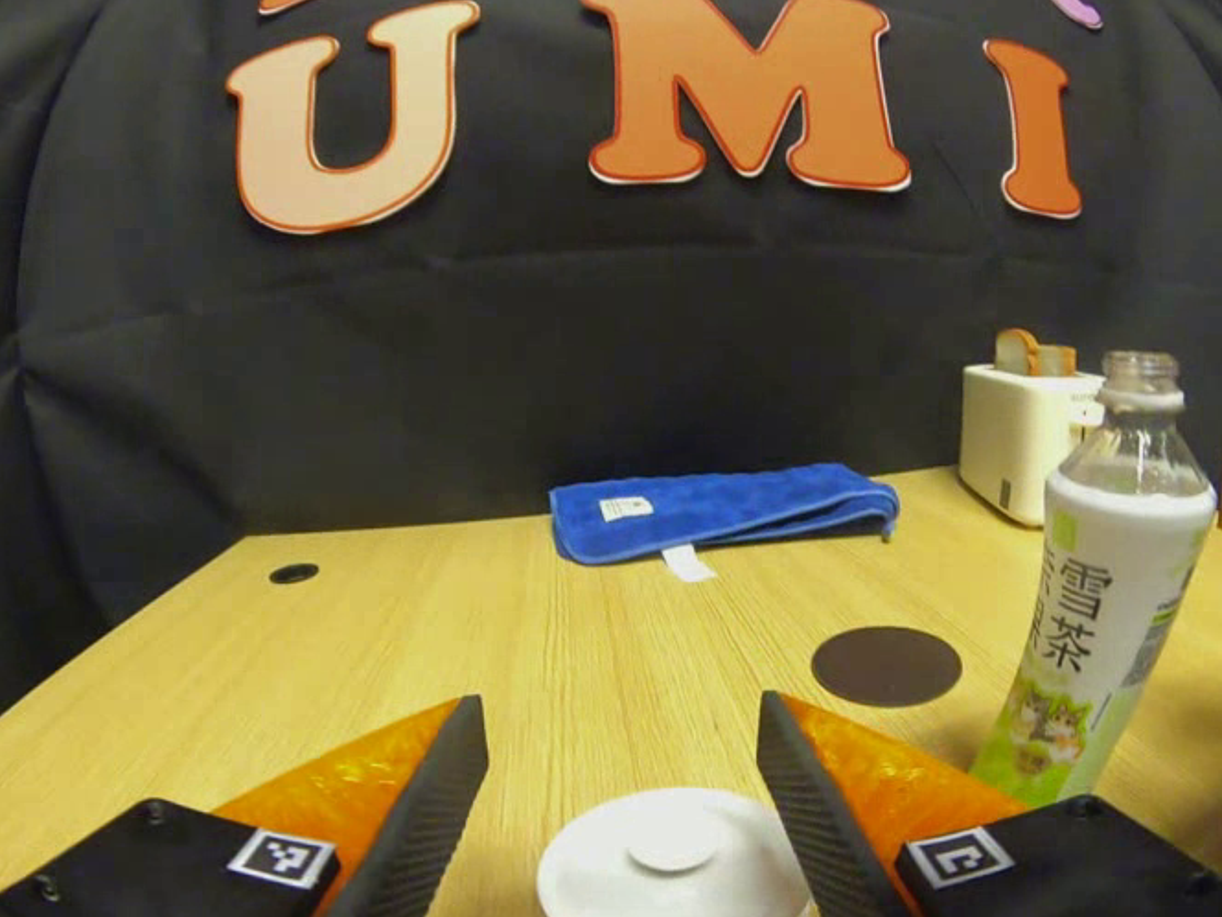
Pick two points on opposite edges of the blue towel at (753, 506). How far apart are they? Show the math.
Real span ≈ 33.9 cm
Edges: (552, 527), (894, 492)
Span in the image = √((894 − 552)² + (527 − 492)²) = 344 px
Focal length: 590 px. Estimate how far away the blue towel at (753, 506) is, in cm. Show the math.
Depth = focal length × real span ÷ span in the image = 590 × 33.9 ÷ 344 = 58.1 cm
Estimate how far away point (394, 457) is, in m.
0.63
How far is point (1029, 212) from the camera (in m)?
0.51
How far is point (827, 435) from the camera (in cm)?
62.6
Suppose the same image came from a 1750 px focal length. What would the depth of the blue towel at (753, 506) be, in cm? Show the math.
Depth = focal length × real span ÷ span in the image = 1750 × 33.9 ÷ 344 = 172.5 cm
